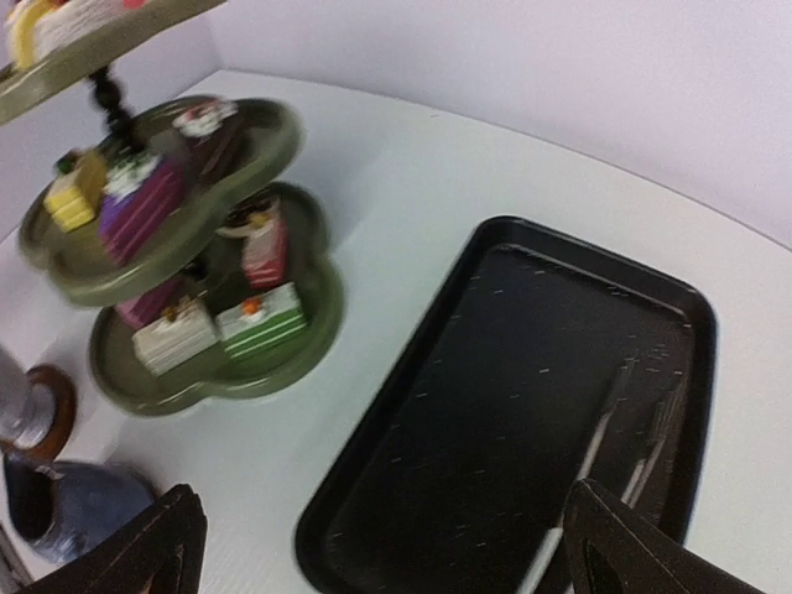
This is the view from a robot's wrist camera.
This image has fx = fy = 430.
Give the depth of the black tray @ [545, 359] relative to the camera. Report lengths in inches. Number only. 12.5
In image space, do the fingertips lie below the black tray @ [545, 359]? Yep.
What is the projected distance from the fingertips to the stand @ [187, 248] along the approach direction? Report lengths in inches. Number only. 5.6
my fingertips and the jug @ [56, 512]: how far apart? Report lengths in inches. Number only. 8.6
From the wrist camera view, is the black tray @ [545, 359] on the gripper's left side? Nope.
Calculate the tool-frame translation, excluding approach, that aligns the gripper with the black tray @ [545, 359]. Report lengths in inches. right 5.0 and down 3.8
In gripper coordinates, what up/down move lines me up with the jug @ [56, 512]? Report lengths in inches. down 3.9
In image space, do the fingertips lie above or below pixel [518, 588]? Above.
